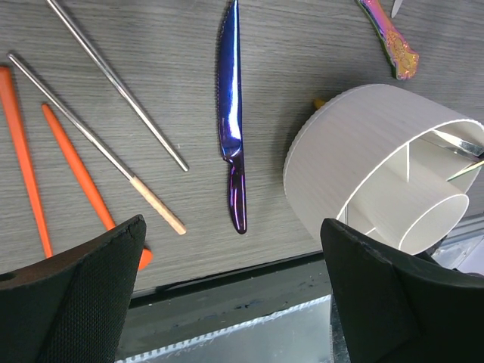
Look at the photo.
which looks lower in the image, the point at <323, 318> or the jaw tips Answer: The point at <323, 318>
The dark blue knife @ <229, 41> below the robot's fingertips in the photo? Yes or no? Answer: No
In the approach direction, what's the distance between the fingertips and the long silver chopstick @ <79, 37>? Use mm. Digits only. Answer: 85
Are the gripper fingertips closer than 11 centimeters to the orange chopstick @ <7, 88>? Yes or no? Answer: No
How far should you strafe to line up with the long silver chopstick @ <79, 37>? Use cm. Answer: left: 8.6
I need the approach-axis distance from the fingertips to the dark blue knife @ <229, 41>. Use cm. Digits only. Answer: 11.4
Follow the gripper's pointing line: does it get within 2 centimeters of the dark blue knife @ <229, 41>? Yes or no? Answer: No
